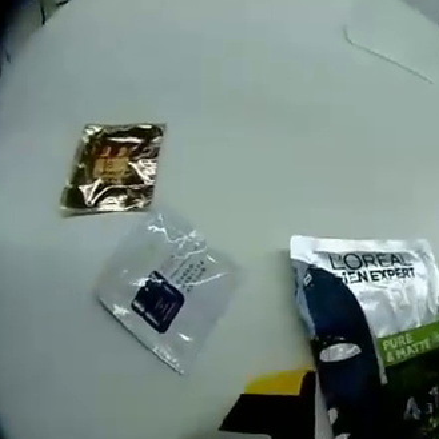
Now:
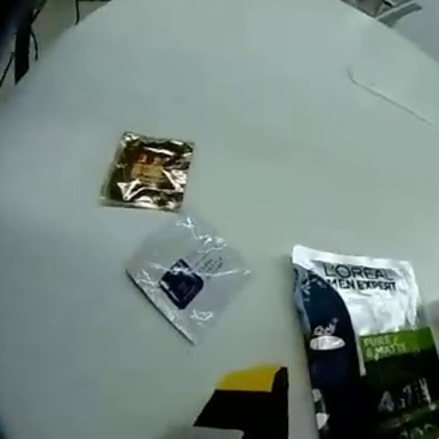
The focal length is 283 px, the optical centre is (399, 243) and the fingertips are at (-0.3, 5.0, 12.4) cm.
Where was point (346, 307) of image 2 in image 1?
[359, 304]
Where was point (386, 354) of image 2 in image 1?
[408, 355]
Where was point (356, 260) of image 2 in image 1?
[367, 245]
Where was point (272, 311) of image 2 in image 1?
[271, 320]
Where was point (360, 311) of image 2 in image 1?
[376, 308]
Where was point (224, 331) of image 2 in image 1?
[217, 351]
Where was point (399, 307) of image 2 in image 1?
[419, 297]
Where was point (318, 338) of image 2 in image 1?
[328, 347]
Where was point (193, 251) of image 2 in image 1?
[169, 258]
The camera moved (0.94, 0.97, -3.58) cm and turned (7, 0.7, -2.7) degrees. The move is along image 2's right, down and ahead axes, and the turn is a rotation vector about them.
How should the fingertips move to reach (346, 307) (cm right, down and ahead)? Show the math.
Same point in image 1: (359, 304)
Lens distortion: small
With the camera's turn undone = (359, 304) rotated by (-7, -0.7, 2.7) degrees = (350, 339)
Shift in y = 339 - 307 = 32 px
Pixels from centre = 339 - 243 = 96 px
Depth = (focal length × move down - pixels from centre × move ahead) / shift = (283 × 0.97 - 96 × (-3.58)) / 32 = (274.51 - (-343.68)) / 32 = 618.19 / 32 = 19.3 cm
Right of the camera ≈ -3.7 cm
Down from the camera ≈ 4.5 cm
From the fingertips = (right, down, depth) - fingertips = (-3.7, 4.5, 19.3) - (-0.3, 5.0, 12.4) = (-3.4, -0.5, 6.9) cm
Between the fingers? no
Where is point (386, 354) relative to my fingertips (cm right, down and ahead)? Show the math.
Same point in image 1: (408, 355)
Lens distortion: small
With the camera's turn undone = (408, 355) rotated by (-7, -0.7, 2.7) degrees = (399, 397)
Shift in y = 397 - 354 = 43 px
Pixels from centre = 397 - 243 = 154 px
Depth = (focal length × move down - pixels from centre × move ahead) / shift = (283 × 0.97 - 154 × (-3.58)) / 43 = (274.51 - (-551.32)) / 43 = 825.83 / 43 = 19.2 cm
Right of the camera ≈ -0.9 cm
Down from the camera ≈ 8.0 cm
From the fingertips = (right, down, depth) - fingertips = (-0.9, 8.0, 19.2) - (-0.3, 5.0, 12.4) = (-0.6, 3.0, 6.8) cm
Between the fingers? no
